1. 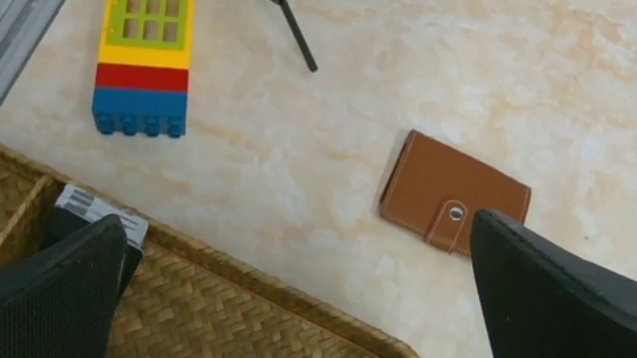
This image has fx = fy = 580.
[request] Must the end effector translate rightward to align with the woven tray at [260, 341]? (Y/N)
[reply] N
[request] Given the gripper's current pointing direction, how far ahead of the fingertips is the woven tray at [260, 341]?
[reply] 6.6cm
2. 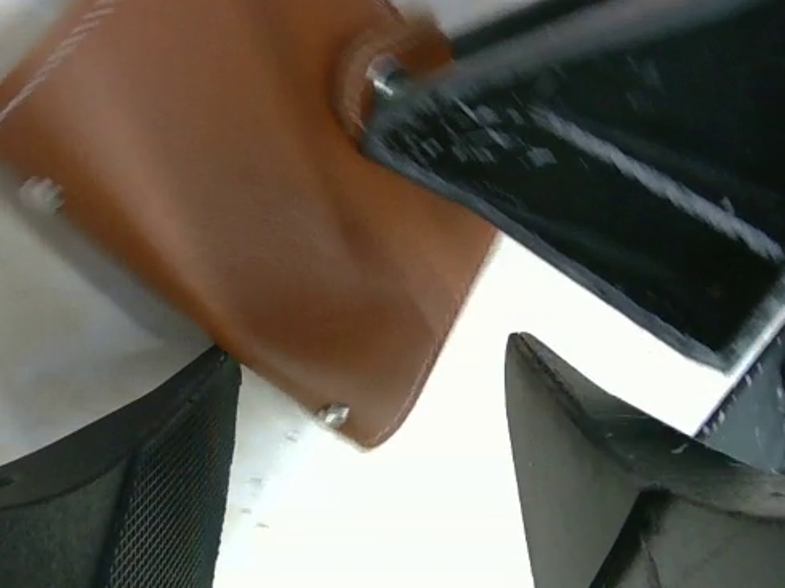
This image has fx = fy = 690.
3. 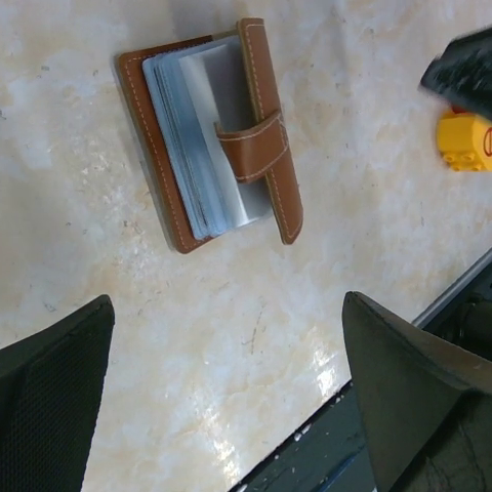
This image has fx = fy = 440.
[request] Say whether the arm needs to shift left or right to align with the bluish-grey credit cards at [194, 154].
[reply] left
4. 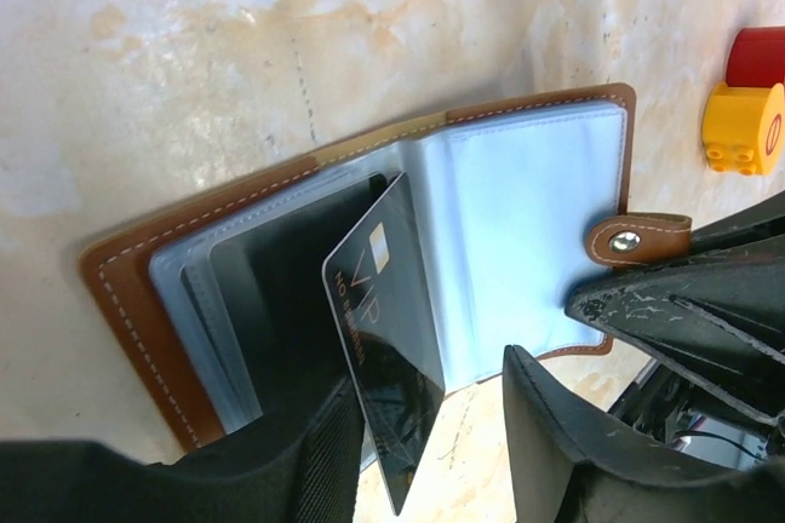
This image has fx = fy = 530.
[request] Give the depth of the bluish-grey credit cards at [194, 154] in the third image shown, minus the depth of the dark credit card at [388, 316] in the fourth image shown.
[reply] 8.3cm
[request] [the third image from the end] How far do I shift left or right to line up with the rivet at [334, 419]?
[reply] 0.9cm left
